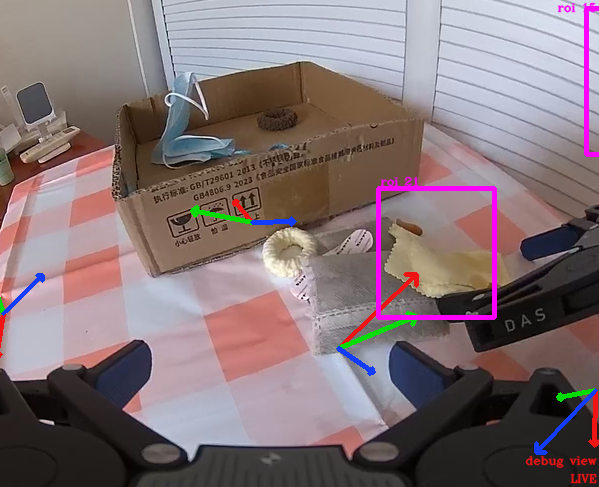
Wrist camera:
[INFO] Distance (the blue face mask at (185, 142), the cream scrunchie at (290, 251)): 0.176 m
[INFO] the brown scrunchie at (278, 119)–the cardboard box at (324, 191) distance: 0.167 m
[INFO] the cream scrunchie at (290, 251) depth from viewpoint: 0.282 m
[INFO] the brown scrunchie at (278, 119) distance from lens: 0.414 m
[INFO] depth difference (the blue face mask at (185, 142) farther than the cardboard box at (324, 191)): 0.073 m
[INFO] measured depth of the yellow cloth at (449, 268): 0.217 m
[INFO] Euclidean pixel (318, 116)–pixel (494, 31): 0.262 m
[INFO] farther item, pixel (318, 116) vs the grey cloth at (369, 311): pixel (318, 116)
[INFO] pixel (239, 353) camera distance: 0.222 m
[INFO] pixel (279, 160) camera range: 0.255 m
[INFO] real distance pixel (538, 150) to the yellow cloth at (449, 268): 0.328 m
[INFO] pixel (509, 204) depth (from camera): 0.320 m
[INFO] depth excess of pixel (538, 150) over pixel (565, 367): 0.218 m
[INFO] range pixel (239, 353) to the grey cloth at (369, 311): 0.085 m
